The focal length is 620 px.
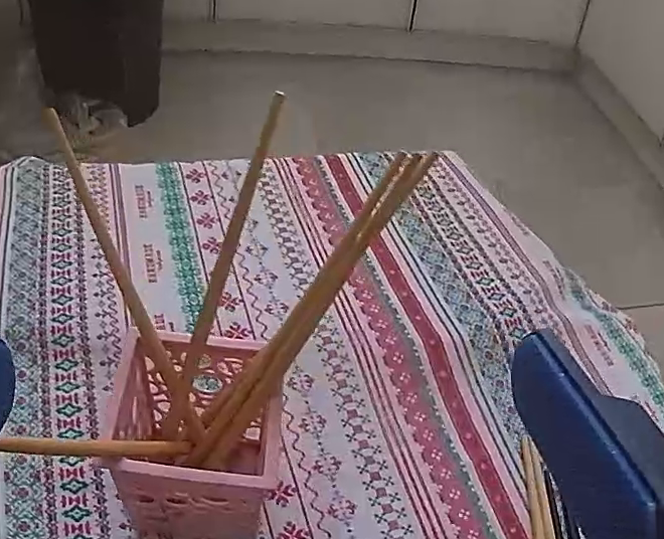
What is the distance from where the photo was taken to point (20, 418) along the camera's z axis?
347 millimetres

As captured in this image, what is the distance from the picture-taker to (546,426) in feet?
0.331

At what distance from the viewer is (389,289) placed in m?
0.458

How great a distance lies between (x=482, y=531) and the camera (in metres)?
0.340

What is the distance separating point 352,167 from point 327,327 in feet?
0.617

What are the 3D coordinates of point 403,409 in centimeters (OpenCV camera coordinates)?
(4.7, 9.2, 39.6)

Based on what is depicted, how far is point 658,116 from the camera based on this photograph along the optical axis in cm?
102.0

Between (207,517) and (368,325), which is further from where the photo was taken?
(368,325)

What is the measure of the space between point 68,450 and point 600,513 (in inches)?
7.51

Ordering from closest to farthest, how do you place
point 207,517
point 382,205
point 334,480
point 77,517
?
point 382,205 < point 207,517 < point 77,517 < point 334,480

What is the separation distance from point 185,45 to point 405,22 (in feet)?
1.499

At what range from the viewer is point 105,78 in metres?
0.904

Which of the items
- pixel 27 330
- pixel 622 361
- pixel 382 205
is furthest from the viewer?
pixel 622 361

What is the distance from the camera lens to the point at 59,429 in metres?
0.348

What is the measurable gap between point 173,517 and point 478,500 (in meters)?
0.179

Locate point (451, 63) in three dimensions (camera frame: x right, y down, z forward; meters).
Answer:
(0.268, -0.440, 1.287)

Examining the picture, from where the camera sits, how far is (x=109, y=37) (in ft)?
2.802

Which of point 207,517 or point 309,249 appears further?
point 309,249

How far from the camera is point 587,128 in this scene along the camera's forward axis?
1.197m

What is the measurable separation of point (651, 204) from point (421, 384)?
2.761 feet

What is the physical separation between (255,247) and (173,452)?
21.3 centimetres

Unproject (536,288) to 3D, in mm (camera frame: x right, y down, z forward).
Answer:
(163, 18, 477)

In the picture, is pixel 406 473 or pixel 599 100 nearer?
pixel 406 473
